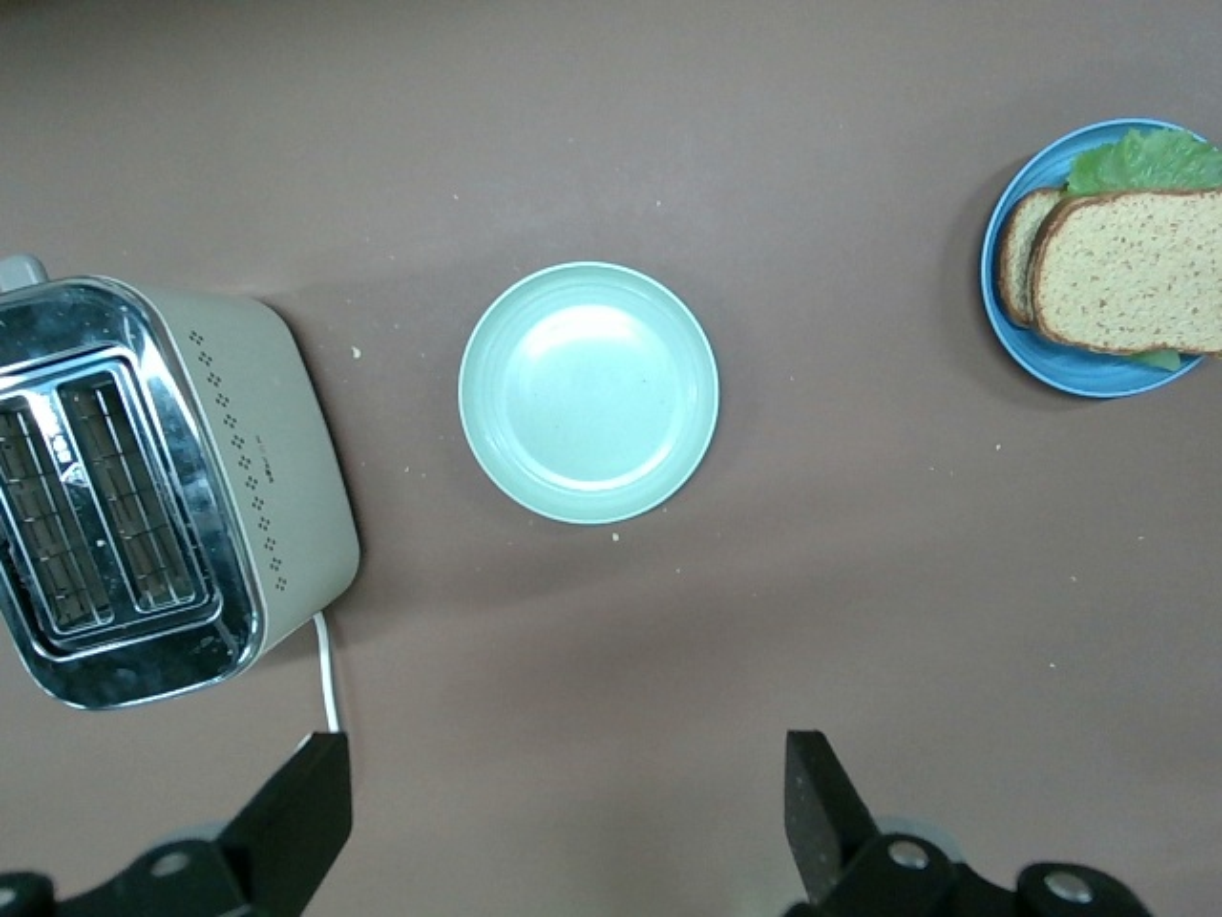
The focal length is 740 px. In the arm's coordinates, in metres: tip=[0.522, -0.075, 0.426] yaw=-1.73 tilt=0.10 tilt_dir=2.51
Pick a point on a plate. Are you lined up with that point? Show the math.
Plate: pixel (587, 381)
Where the gripper would land: (628, 450)
Error right in the image ≈ -0.031 m
Error up in the image ≈ 0.055 m
Image right, in the arm's axes = (cos(yaw), sin(yaw)) = (cos(-1.73), sin(-1.73)) = (-0.159, -0.987)
Image up, in the arm's axes = (-sin(yaw), cos(yaw)) = (0.987, -0.159)
Move = error right × image right + error up × image up = -0.031 × (-0.159, -0.987) + 0.055 × (0.987, -0.159) = (0.059, 0.022) m
New position = tip + move = (0.522, -0.075) + (0.059, 0.022) = (0.581, -0.053) m
Distance to move = √(0.059² + 0.022²) = 0.063 m
Lined up (within 0.02 m)? 0.063 ≥ 0.02, so no
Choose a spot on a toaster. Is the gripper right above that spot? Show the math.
Toaster: pixel (176, 514)
Where the gripper would land: (628, 450)
Error right in the image ≈ -0.254 m
Error up in the image ≈ -0.005 m
Image right, in the arm's axes = (cos(yaw), sin(yaw)) = (cos(-1.73), sin(-1.73)) = (-0.159, -0.987)
Image up, in the arm's axes = (-sin(yaw), cos(yaw)) = (0.987, -0.159)
Move = error right × image right + error up × image up = -0.254 × (-0.159, -0.987) + (-0.005) × (0.987, -0.159) = (0.035, 0.251) m
New position = tip + move = (0.522, -0.075) + (0.035, 0.251) = (0.557, 0.176) m
Distance to move = √(0.035² + 0.251²) = 0.253 m
Lined up (within 0.02 m)? 0.253 ≥ 0.02, so no
